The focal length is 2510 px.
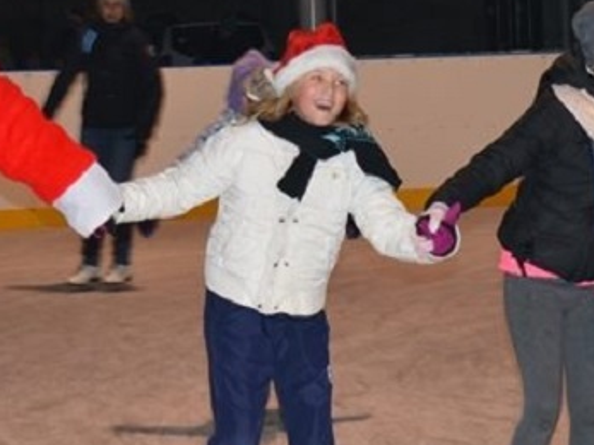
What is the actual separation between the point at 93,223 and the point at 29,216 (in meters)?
10.2

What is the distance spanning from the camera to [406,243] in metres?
5.66

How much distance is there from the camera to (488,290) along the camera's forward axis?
38.9ft

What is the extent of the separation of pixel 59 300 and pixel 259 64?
4755mm

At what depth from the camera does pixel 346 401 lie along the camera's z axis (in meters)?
8.83

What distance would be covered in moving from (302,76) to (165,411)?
3.05 meters

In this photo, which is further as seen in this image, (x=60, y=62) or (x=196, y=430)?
(x=60, y=62)

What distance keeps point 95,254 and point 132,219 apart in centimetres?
684

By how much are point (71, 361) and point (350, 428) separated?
189 cm

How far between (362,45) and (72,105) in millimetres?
9737

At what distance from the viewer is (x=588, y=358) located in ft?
19.1

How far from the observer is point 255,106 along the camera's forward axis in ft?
19.0

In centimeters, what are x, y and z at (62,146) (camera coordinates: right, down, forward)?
(-50, -16, 534)

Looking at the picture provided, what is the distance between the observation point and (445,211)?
18.4ft

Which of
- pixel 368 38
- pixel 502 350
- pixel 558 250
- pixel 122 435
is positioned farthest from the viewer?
pixel 368 38

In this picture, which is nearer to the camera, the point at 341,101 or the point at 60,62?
the point at 341,101

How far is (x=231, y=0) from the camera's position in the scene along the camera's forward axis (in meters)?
25.6

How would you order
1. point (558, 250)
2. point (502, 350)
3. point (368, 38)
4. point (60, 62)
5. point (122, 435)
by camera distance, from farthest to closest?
point (368, 38), point (60, 62), point (502, 350), point (122, 435), point (558, 250)

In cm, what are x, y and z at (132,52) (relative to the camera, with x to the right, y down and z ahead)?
(-81, -84, 1238)

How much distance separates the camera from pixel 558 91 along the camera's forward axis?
5.82m

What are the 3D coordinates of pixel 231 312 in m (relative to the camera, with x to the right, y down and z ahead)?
(-0.15, 0.20, 5.67)

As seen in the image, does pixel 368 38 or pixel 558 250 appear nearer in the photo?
pixel 558 250

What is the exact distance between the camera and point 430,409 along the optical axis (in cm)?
857
